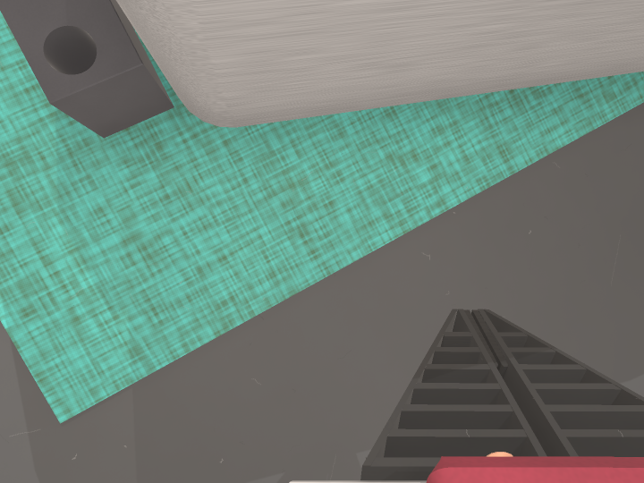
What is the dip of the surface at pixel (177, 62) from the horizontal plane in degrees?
90
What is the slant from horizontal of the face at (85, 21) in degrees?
0
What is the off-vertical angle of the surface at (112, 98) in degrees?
0
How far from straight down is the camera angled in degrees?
8
